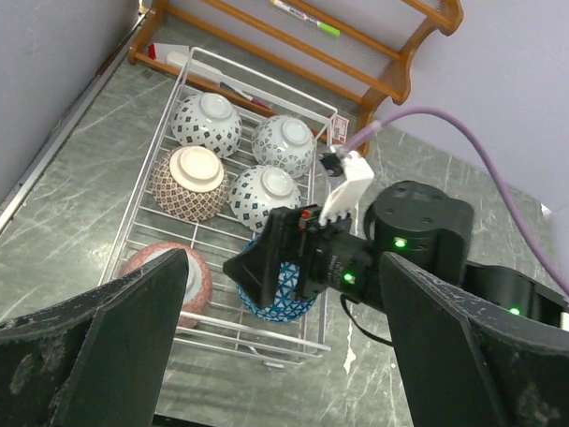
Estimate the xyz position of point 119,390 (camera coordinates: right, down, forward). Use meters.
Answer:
(-0.040, 0.043, 0.089)

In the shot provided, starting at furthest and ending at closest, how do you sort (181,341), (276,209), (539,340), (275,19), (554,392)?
1. (275,19)
2. (181,341)
3. (276,209)
4. (539,340)
5. (554,392)

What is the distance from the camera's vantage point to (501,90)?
2.565ft

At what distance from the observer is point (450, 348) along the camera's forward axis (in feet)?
0.222

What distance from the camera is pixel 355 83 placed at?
32.70 inches

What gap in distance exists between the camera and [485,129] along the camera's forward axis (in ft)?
2.866

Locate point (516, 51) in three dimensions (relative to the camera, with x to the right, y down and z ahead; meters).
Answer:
(0.457, -0.318, 0.709)

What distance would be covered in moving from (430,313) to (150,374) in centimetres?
8.3

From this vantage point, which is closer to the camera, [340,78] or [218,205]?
[218,205]

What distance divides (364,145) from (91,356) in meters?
0.751

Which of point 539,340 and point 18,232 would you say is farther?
point 18,232

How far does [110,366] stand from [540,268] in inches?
41.03

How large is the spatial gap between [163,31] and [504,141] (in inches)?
32.42

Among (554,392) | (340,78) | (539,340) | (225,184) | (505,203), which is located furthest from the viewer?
(505,203)

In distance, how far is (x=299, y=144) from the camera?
1.951ft

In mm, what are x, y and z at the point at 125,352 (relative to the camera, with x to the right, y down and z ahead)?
(-40, 35, 92)

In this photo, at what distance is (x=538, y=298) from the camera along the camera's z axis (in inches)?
11.11

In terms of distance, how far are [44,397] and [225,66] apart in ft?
2.517

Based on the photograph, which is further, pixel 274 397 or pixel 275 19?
pixel 275 19

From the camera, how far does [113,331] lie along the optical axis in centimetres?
8.5

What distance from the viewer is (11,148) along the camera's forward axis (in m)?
0.460

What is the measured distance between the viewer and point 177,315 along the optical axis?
13.6 cm

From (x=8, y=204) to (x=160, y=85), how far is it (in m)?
0.321
